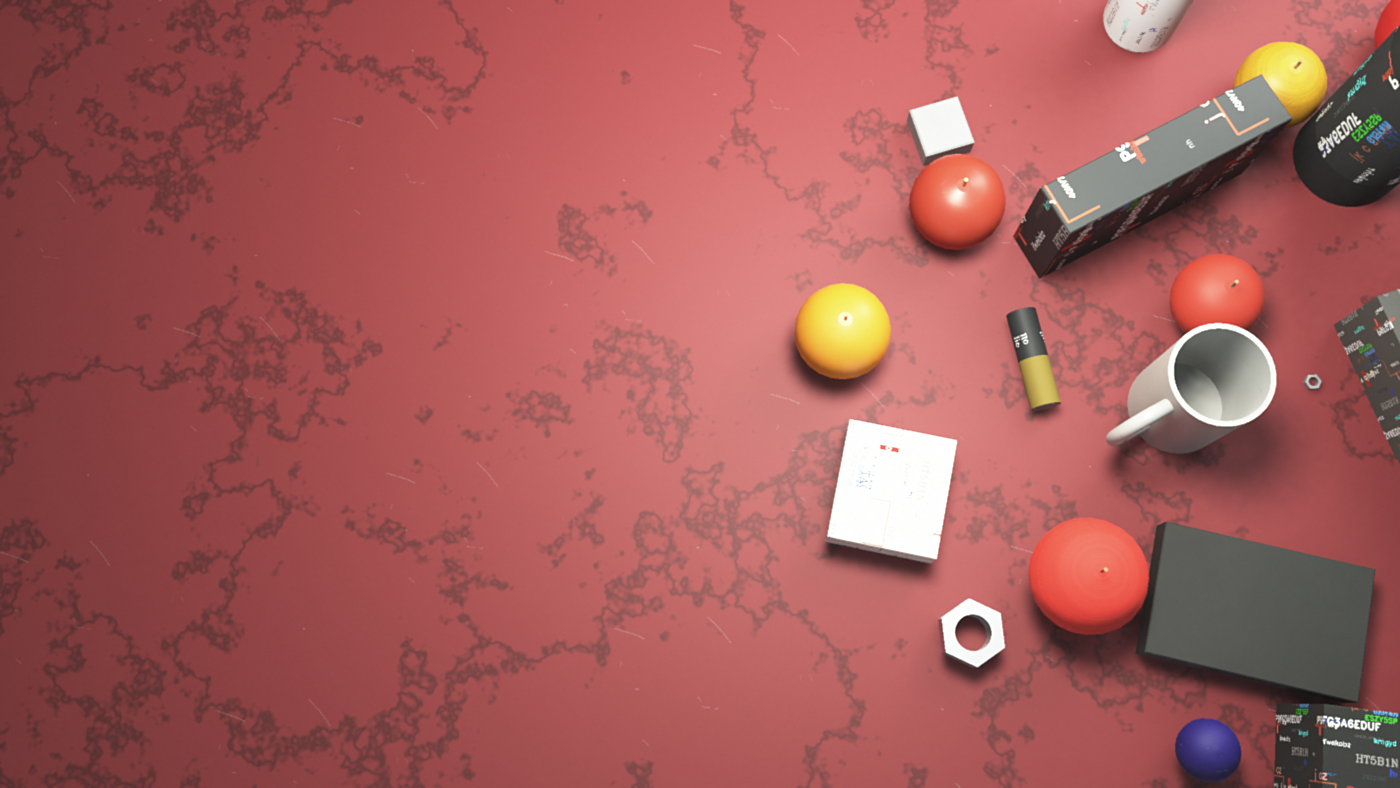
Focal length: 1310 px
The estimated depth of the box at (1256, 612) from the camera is 85.9 cm.
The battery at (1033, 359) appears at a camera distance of 90.6 cm.
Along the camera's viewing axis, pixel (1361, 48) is 97.1 cm out.
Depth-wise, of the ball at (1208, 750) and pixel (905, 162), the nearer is the ball at (1208, 750).
